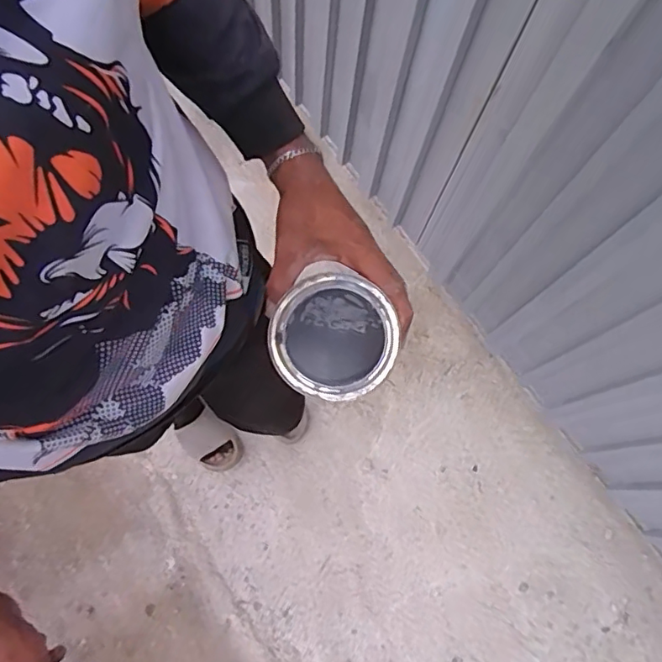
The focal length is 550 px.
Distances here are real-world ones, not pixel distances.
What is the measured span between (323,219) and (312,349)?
145 mm

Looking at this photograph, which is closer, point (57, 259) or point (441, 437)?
point (57, 259)

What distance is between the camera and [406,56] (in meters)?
1.12

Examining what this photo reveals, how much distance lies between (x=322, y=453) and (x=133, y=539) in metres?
0.50

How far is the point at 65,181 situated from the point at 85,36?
2.38 inches

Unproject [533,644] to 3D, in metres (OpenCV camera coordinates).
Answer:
(0.474, 0.733, 1.281)

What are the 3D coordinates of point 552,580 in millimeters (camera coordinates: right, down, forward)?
(533, 602, 1322)

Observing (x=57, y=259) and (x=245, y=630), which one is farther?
(x=245, y=630)

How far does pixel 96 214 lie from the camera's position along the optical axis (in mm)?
277

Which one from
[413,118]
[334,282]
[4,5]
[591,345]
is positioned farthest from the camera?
[413,118]

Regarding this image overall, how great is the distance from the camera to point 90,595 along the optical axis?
1266 mm

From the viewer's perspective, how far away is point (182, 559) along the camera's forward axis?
1.32 metres

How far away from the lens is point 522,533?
4.448 feet

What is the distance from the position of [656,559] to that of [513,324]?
685 millimetres

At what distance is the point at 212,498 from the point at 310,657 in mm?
432

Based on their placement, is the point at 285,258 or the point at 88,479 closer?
the point at 285,258

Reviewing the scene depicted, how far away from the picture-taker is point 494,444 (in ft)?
4.62

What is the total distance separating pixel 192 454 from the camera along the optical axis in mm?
1339

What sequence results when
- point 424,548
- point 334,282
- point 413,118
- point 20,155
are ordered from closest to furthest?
1. point 20,155
2. point 334,282
3. point 413,118
4. point 424,548

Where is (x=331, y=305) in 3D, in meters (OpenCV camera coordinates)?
(0.000, -0.026, 0.564)

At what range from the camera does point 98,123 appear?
0.24 meters

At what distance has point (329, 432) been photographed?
1.41 m

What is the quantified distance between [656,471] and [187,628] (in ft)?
3.60
